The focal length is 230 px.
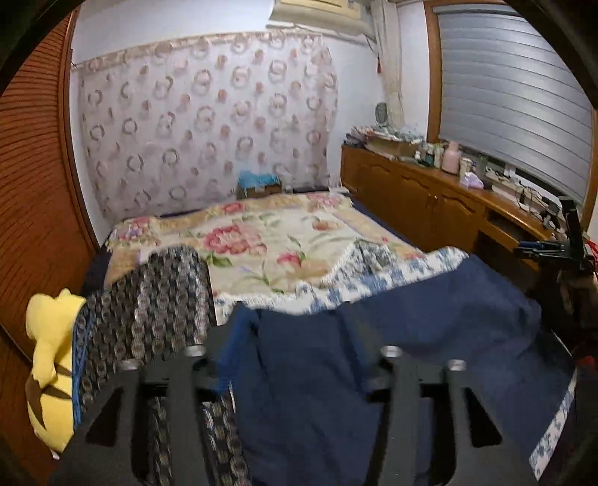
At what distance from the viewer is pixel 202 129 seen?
151.9 centimetres

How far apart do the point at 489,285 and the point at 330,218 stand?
886mm

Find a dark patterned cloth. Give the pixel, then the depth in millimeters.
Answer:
[157, 299], 211 millimeters

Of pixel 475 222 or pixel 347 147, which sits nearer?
pixel 475 222

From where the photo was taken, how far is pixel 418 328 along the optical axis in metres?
0.28

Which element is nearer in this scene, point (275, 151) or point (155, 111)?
point (155, 111)

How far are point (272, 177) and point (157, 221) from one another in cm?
104.5

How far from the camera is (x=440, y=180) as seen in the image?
1174 millimetres

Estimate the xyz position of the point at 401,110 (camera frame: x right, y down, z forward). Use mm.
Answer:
(967, -1257, 1606)

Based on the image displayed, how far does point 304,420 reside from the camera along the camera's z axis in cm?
17.8

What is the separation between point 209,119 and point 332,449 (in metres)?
1.93

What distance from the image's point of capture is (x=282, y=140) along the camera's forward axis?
5.855 feet

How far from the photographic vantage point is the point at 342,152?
2.04 meters

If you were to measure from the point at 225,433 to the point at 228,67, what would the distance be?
2.01 m

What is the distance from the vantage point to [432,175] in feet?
4.03

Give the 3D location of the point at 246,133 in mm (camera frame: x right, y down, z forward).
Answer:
(-370, -957, 1661)

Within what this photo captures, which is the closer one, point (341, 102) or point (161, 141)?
point (161, 141)

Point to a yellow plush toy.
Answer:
(49, 359)

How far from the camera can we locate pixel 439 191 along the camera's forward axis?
1.20m
